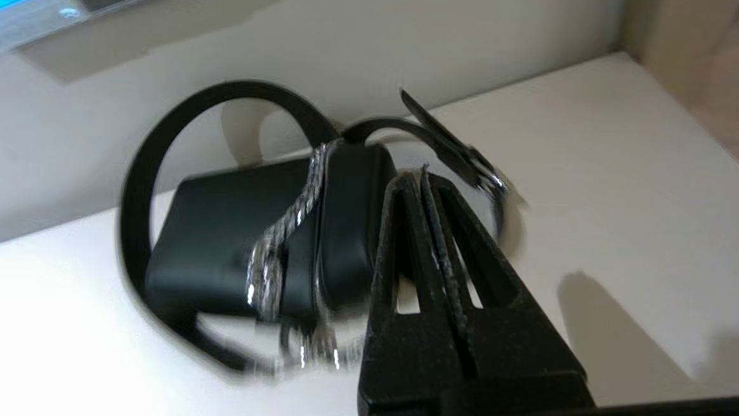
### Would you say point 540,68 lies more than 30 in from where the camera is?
no

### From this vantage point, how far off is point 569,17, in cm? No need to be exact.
~36 cm

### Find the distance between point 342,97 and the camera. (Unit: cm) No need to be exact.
~40 cm

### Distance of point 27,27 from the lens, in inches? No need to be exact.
~12 in

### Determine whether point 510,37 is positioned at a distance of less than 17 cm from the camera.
no

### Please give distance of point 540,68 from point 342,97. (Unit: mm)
~193 mm

